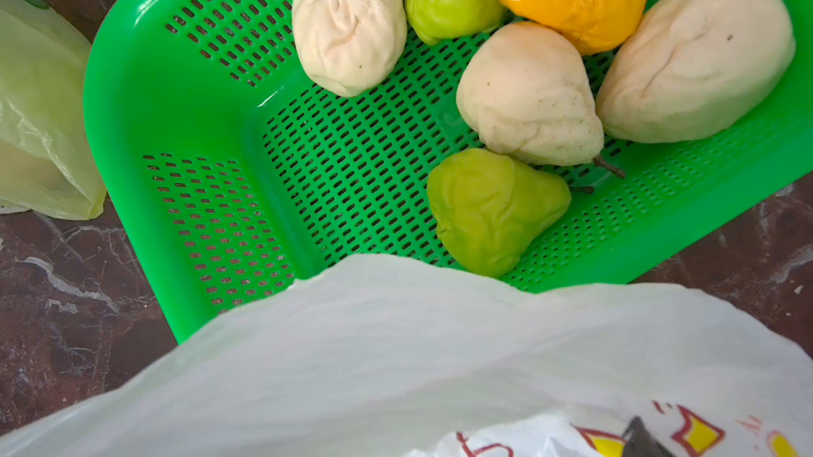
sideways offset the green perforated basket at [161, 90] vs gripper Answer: In the left-right direction, the green perforated basket at [161, 90] is displaced from the claw by 18.0 centimeters left.
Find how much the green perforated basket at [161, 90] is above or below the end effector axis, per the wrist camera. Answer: To bring the jaws onto the green perforated basket at [161, 90] vertically in the wrist view, the gripper should travel 5.8 centimeters up.
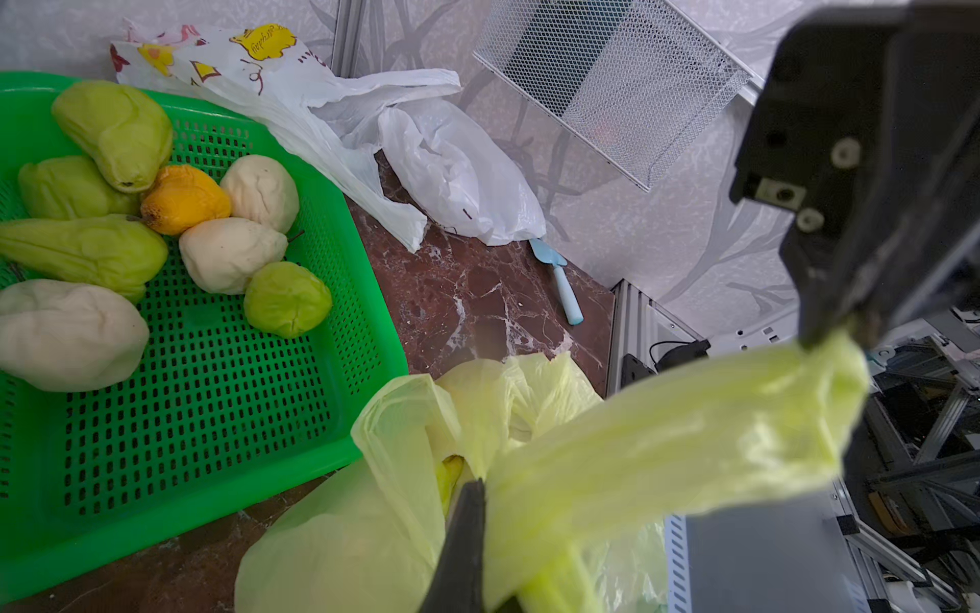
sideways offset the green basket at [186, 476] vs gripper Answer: In the left-right direction, the green basket at [186, 476] is displaced from the claw by 23.5 centimeters left.
